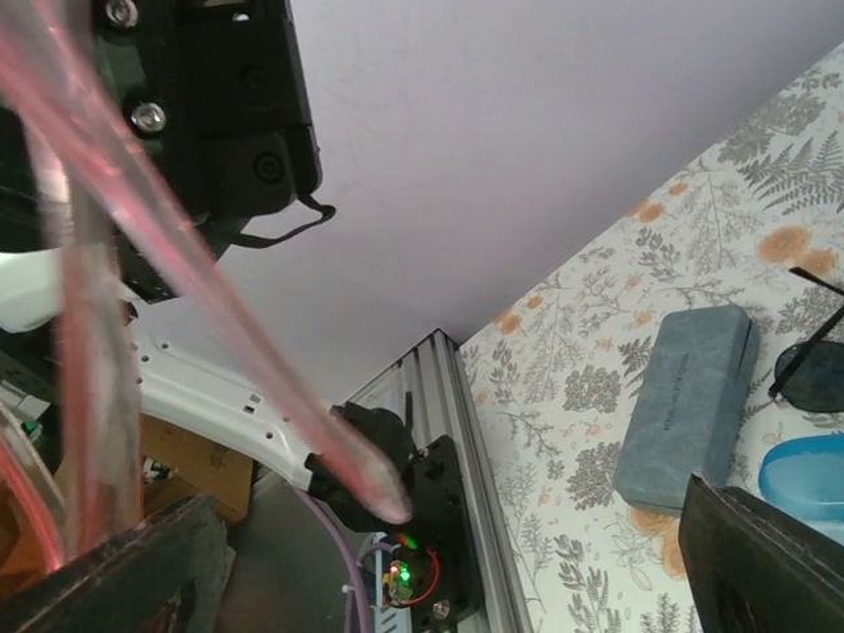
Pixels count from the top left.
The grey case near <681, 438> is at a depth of 38 centimetres.
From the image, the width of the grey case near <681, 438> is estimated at 7 centimetres.
